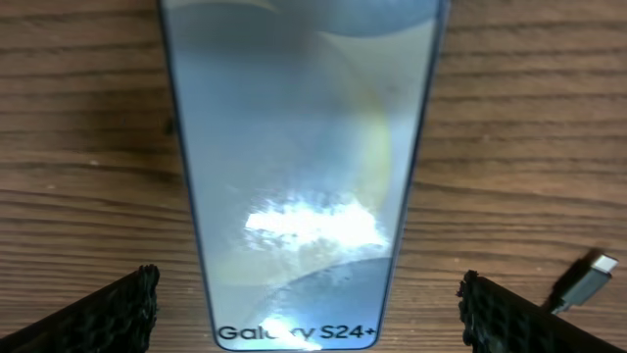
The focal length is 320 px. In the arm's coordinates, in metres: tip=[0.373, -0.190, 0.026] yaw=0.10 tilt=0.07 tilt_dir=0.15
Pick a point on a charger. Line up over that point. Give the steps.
Charger: pixel (588, 279)
Going straight down, the gripper lands at: (307, 238)
Gap right in the picture ≈ 0.124 m
Gap up in the picture ≈ -0.028 m
Picture right, in the arm's axes = (cos(yaw), sin(yaw)) = (cos(0.10), sin(0.10)) = (0.995, 0.100)
Picture up, in the arm's axes = (-sin(yaw), cos(yaw)) = (-0.100, 0.995)
Move = gap right · picture right + gap up · picture up = 0.124 · (0.995, 0.100) + (-0.028) · (-0.100, 0.995) = (0.126, -0.015) m
Target = tip + move = (0.373, -0.190) + (0.126, -0.015) = (0.499, -0.205) m
Distance to move = √(0.126² + (-0.015)²) = 0.127 m
Lined up before moving (within 0.02 m)? 0.127 ≥ 0.02, so no
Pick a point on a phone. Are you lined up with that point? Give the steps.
Phone: pixel (305, 168)
Going straight down, the gripper lands at: (307, 238)
Gap right in the picture ≈ -0.001 m
Gap up in the picture ≈ 0.029 m
Picture right, in the arm's axes = (cos(yaw), sin(yaw)) = (cos(0.10), sin(0.10)) = (0.995, 0.100)
Picture up, in the arm's axes = (-sin(yaw), cos(yaw)) = (-0.100, 0.995)
Move = gap right · picture right + gap up · picture up = -0.001 · (0.995, 0.100) + 0.029 · (-0.100, 0.995) = (-0.004, 0.029) m
Target = tip + move = (0.373, -0.190) + (-0.004, 0.029) = (0.369, -0.161) m
Distance to move = √((-0.004)² + 0.029²) = 0.029 m
Lined up (within 0.02 m)? 0.029 ≥ 0.02, so no
